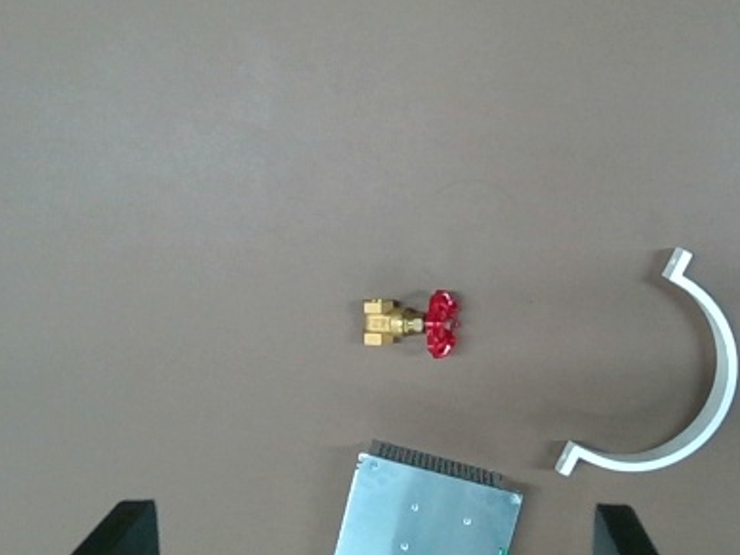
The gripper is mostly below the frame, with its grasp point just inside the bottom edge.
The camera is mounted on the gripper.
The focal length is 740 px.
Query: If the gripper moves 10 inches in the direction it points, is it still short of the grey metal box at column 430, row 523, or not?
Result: yes
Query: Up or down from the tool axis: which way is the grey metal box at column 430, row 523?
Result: down
